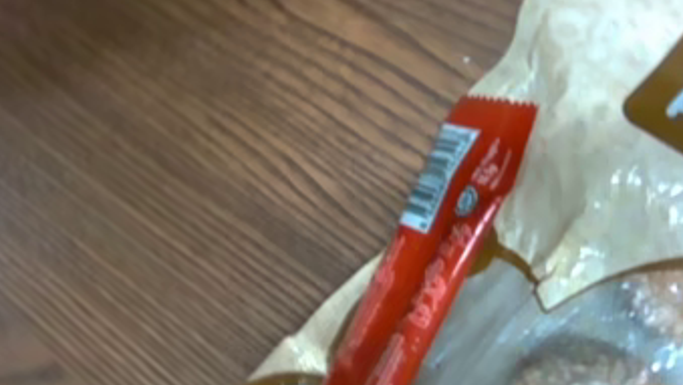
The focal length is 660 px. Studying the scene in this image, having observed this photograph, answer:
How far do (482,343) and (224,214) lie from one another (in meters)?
0.096

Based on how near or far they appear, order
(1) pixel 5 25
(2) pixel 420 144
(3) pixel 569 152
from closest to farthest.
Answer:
(3) pixel 569 152 < (2) pixel 420 144 < (1) pixel 5 25

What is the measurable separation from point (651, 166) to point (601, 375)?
2.06 inches

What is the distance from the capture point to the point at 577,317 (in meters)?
0.162

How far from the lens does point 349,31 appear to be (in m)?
0.215

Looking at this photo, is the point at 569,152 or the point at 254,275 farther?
the point at 254,275

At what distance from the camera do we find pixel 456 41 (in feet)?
0.671

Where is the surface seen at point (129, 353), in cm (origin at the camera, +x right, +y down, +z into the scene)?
(-7.4, 5.7, 22.6)

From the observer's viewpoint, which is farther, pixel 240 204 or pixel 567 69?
pixel 240 204

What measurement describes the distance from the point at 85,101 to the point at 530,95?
158 millimetres

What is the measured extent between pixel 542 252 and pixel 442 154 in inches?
1.58

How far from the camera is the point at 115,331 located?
22.9 centimetres

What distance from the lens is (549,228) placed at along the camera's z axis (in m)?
0.169

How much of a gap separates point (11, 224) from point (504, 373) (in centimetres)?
18.9

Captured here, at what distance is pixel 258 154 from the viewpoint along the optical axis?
220 mm

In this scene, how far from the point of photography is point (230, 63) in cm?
22.7

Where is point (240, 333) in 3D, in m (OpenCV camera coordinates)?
(-0.033, 0.047, 0.215)

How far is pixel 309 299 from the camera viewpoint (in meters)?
0.209

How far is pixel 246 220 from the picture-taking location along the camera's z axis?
21.8 cm

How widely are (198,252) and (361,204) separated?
0.060 m

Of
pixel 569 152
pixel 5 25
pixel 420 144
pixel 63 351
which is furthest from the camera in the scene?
pixel 5 25

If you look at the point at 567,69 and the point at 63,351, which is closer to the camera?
the point at 567,69

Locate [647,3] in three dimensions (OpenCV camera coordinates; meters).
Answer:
(0.081, -0.050, 0.177)
